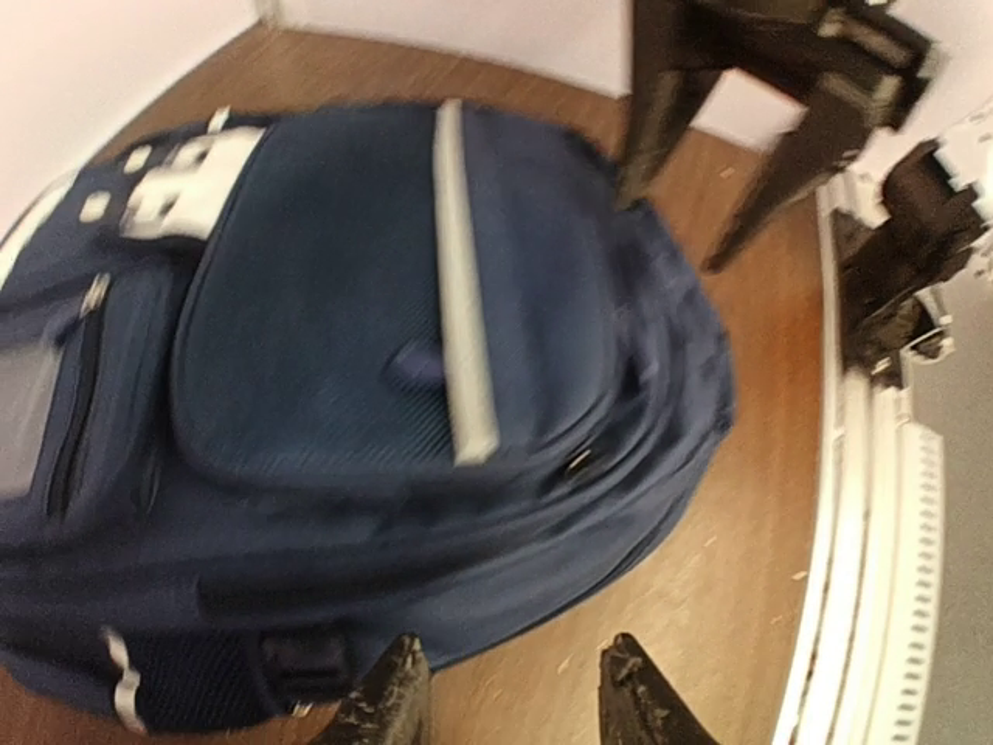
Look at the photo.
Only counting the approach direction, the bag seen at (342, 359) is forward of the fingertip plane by 9.0 cm.
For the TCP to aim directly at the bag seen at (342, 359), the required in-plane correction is 5.7 cm to the left and 2.8 cm up.
